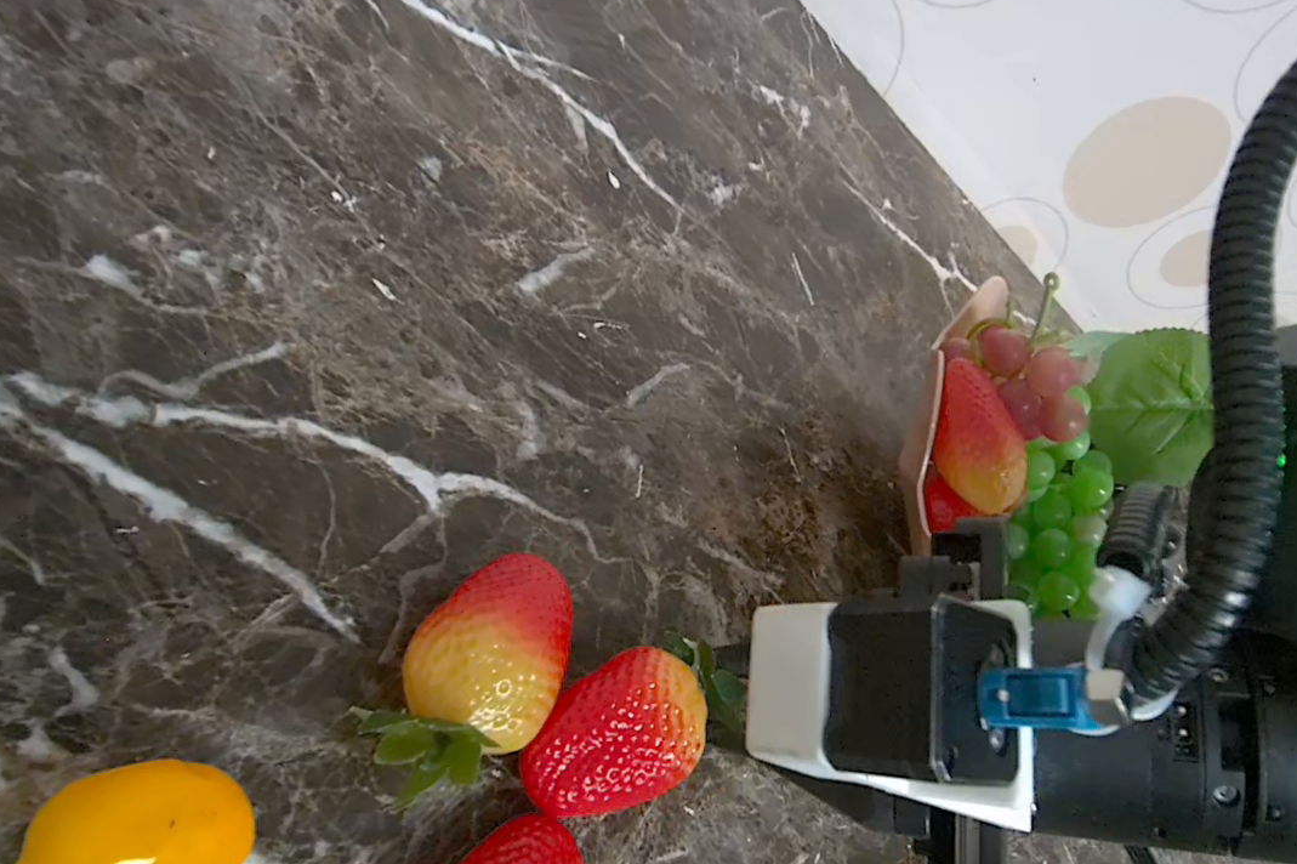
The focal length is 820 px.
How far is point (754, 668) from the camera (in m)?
0.173
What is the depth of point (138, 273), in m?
0.199
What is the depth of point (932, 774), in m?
0.140
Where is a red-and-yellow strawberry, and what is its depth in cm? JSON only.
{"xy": [615, 750], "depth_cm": 22.8}
